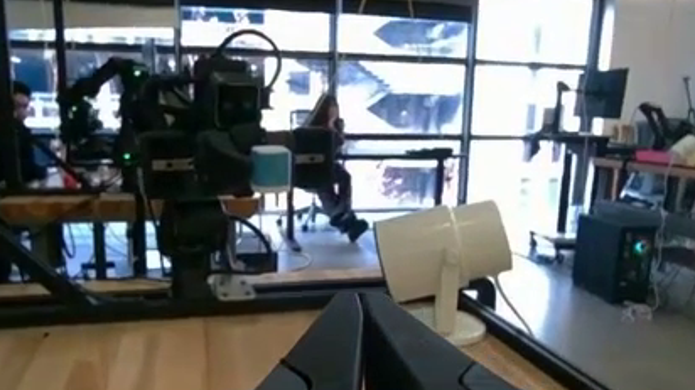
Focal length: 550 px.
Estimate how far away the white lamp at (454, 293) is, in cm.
65.6
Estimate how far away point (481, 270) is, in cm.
65.3
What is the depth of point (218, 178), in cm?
50.0
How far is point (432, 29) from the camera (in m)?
4.356
